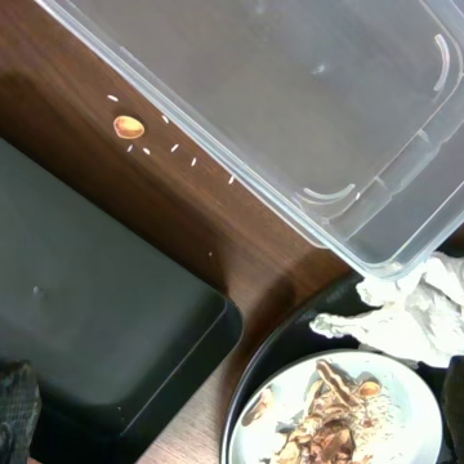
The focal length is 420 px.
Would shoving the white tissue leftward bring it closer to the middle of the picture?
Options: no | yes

yes

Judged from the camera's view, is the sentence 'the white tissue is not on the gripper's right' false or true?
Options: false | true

false

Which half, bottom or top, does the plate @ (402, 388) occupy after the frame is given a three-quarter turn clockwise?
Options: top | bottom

top

